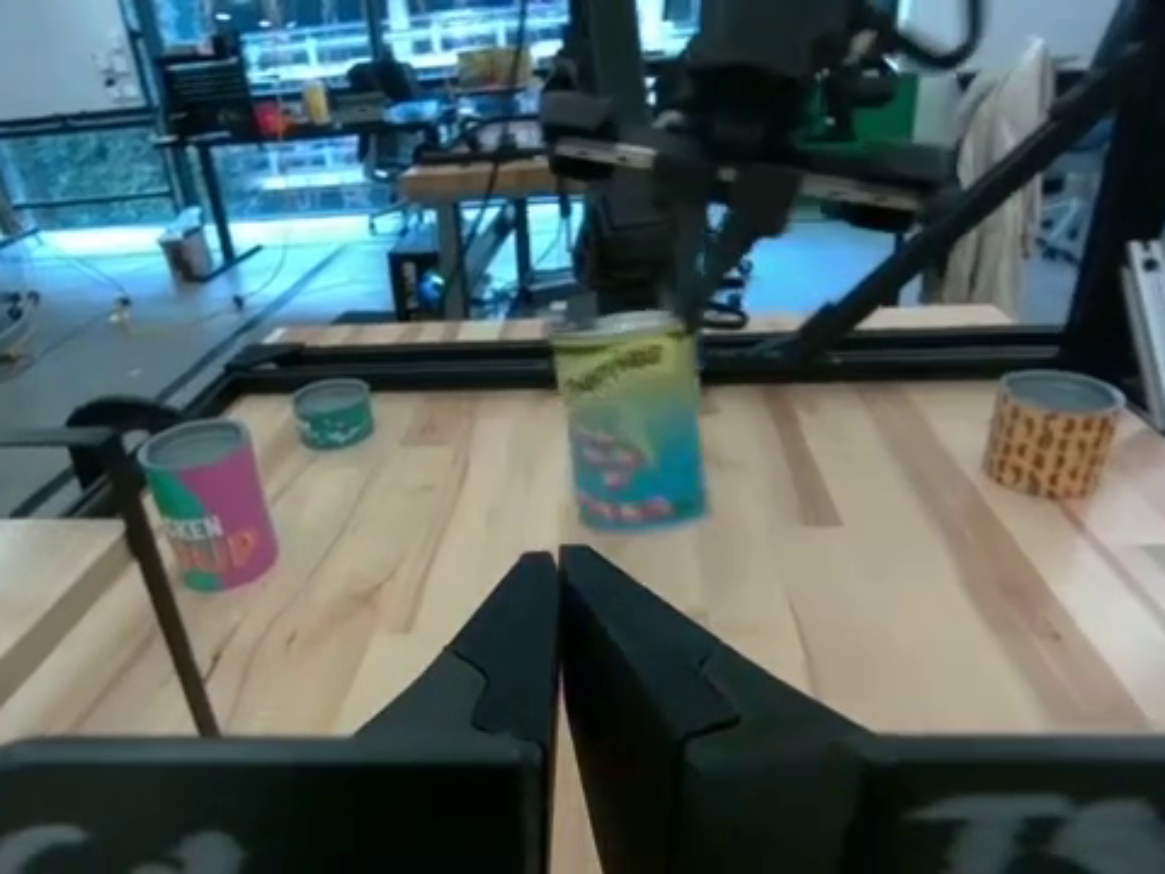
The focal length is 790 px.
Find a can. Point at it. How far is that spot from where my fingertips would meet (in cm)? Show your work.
Where the fingertips would meet: pixel (551, 583), depth ≈ 11.0 cm
Can: pixel (197, 457), depth ≈ 45.3 cm
Ahead = object depth - fingertip depth = 45.3 - 11.0 = 34.3 cm
Right of the fingertips ≈ -17.2 cm
Down from the fingertips ≈ -1.2 cm
Total distance = √(ahead² + right² + down²) = √(34.3² + (-17.2)² + (-1.2)²) = 38.4 cm
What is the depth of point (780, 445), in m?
0.571
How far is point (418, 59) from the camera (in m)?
3.863
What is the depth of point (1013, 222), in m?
2.100
